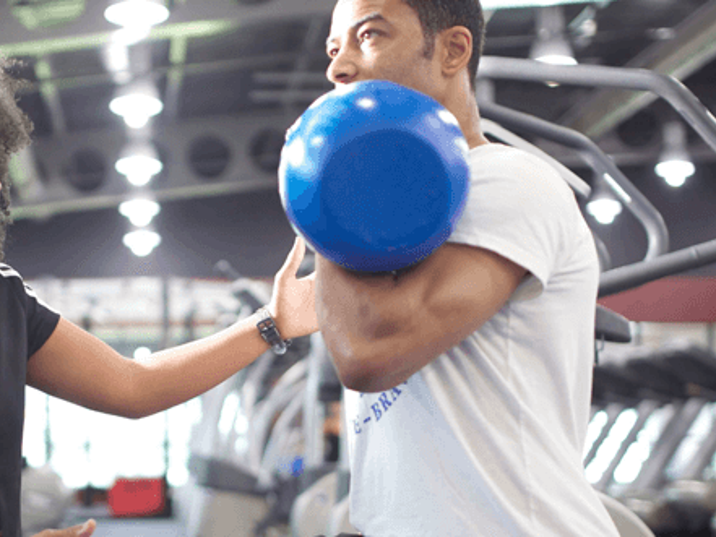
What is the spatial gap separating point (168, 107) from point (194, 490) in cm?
529

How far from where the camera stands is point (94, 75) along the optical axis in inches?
349

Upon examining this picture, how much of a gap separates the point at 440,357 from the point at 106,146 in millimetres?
10435

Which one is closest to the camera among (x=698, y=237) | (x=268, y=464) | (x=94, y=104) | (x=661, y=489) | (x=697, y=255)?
(x=697, y=255)

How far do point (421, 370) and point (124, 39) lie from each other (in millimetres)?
5782

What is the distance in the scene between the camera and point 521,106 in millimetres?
10777

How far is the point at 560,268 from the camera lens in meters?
1.16

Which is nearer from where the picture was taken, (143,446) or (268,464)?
(268,464)

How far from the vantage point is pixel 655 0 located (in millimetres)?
8378

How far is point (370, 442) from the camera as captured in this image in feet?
3.99

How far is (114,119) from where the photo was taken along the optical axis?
11.1 m

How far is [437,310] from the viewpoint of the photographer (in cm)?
104

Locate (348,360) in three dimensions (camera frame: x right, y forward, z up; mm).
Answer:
(-10, 1042, -84)

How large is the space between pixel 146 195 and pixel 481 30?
10.0 meters

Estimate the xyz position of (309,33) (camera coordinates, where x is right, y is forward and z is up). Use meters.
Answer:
(-0.38, 8.94, 1.83)

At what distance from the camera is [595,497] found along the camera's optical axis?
121 cm

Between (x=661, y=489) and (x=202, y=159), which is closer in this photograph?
(x=661, y=489)

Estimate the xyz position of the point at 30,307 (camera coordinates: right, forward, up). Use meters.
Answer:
(-0.46, 1.56, -0.05)

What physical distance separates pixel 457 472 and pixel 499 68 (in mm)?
913

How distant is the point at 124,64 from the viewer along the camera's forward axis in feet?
28.0

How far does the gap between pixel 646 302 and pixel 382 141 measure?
11514mm

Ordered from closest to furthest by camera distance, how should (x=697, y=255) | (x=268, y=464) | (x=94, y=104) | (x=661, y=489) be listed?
(x=697, y=255) → (x=268, y=464) → (x=661, y=489) → (x=94, y=104)

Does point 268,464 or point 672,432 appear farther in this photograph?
point 672,432
